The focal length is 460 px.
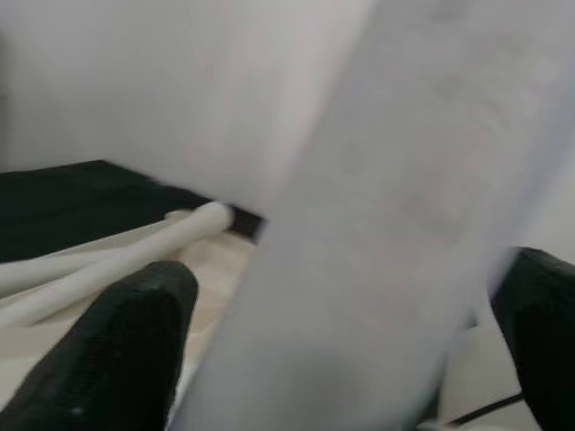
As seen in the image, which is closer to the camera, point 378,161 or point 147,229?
point 378,161

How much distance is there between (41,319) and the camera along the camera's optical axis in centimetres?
42.0

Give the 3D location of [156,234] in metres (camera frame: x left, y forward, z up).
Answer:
(0.177, 0.627, -0.026)

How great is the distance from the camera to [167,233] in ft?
2.115

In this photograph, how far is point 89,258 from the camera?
0.499 meters

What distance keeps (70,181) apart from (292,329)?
876mm

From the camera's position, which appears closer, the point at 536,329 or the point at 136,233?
the point at 536,329

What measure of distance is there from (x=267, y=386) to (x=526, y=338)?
0.047m

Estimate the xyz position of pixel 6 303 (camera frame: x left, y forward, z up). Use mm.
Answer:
(249, 411, -78)

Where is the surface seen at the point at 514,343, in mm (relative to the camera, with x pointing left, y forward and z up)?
(-42, 82, -24)

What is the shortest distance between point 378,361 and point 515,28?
0.049m

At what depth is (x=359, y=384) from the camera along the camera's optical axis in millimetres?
61

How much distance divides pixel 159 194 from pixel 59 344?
2.571ft

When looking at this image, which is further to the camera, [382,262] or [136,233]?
[136,233]

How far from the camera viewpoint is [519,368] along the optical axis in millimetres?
81

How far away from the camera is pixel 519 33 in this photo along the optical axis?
0.059 metres

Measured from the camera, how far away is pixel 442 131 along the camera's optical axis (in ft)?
0.204

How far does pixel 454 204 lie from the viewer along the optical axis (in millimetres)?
63

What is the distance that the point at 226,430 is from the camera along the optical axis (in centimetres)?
6.5

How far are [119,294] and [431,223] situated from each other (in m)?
0.051

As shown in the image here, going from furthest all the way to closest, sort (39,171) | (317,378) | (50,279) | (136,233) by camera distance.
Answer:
(39,171), (136,233), (50,279), (317,378)

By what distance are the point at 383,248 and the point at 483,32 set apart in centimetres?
3.3

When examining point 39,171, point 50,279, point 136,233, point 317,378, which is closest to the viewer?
point 317,378
